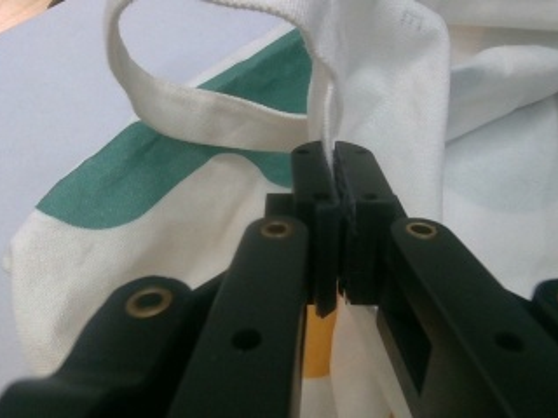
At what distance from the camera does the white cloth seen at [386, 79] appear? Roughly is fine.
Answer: Measured from the camera, the white cloth seen at [386, 79] is 5 in away.
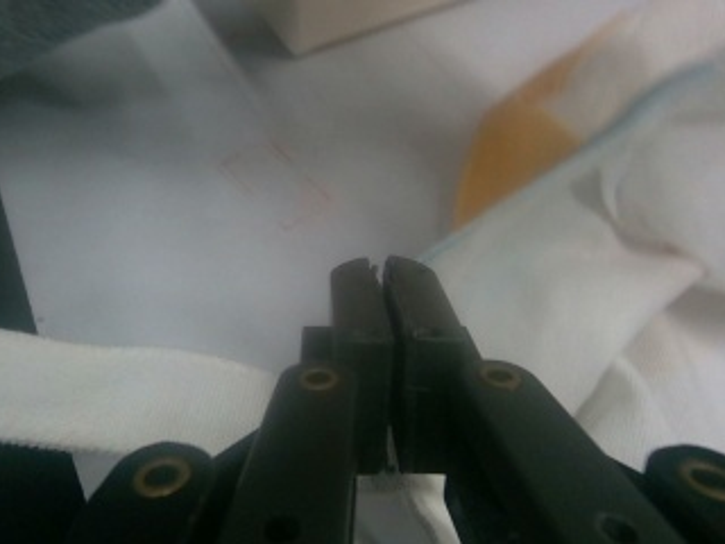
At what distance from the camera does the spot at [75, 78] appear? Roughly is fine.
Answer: Measured from the camera, the spot at [75, 78] is 9 in away.
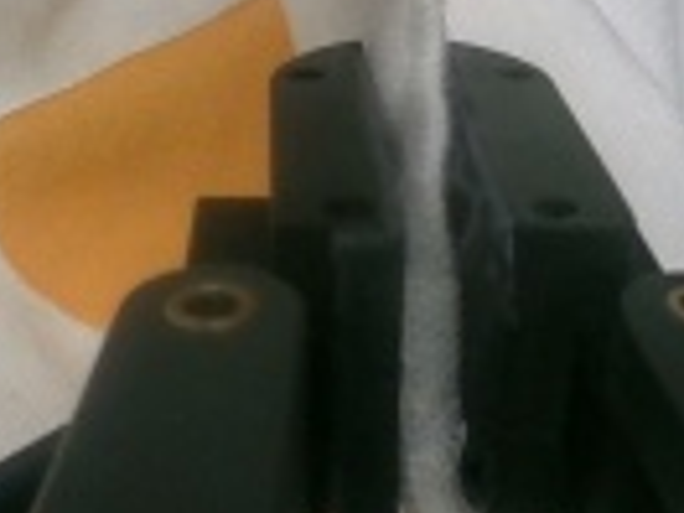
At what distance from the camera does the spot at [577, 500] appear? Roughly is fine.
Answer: Measured from the camera, the spot at [577, 500] is 4 in away.
